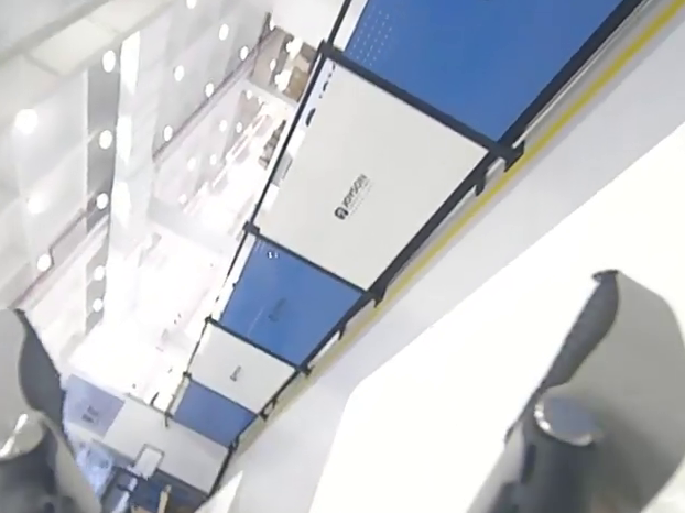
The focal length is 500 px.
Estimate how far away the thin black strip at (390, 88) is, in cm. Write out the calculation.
Physical size ≈ 104.1 cm
Opposite edges: (321, 48), (504, 155)
Apparent size = √((504 - 321)² + (155 - 48)²) = 212 px
Depth = focal length · physical size / apparent size = 500 · 104.1 / 212 = 245.5 cm
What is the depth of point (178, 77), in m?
8.690
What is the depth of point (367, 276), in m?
3.353
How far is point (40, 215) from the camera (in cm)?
777.8
